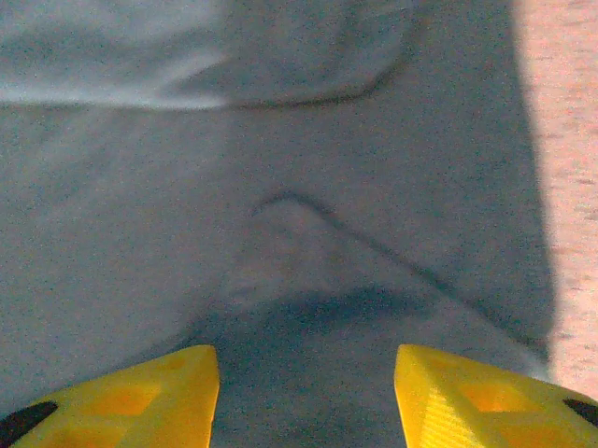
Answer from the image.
Question: What depth does the camera see the t-shirt at (280, 261) at? In centimeters, please.
Answer: 16.7 cm

Question: What's the spatial distance between the t-shirt at (280, 261) and the surface at (127, 263)? In centimeters, please.
Answer: 7.4 cm

Question: I want to know how far the surface at (219, 421) is from the camera. In centimeters, please.
Answer: 17.6 cm

Question: How far would I have to move to get from the surface at (216, 55) to the surface at (163, 31) in a straight line? In centimeters, please.
Answer: 2.7 cm

Question: How far back from the lens is the surface at (465, 305)? In centimeters, please.
Answer: 16.1 cm

Question: How far is the surface at (26, 134) from me, looking through this camera? In centimeters, please.
Answer: 17.2 cm

